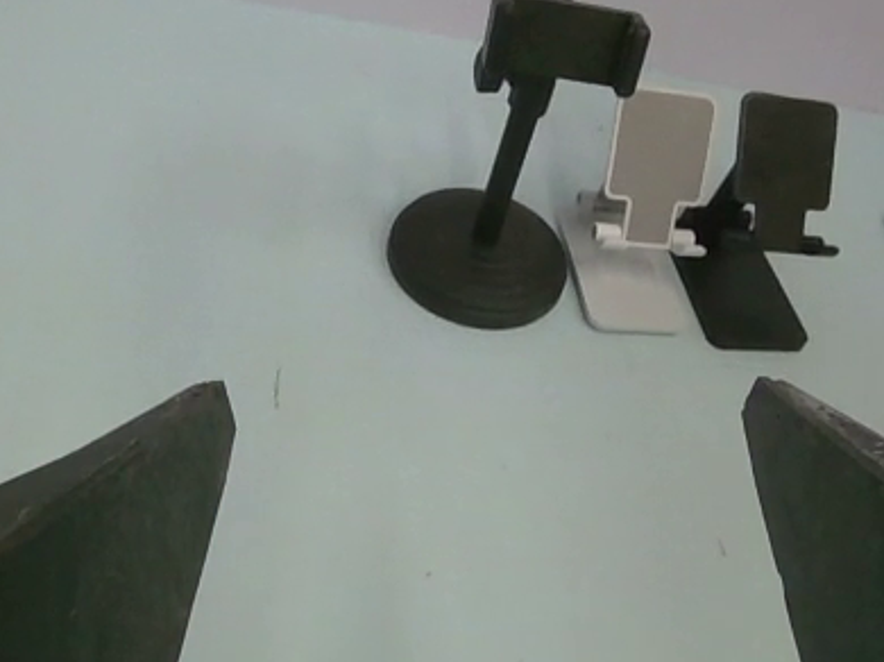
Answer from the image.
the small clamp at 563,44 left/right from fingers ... Right: 3.3 centimetres.
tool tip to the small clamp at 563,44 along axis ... 26.2 centimetres.
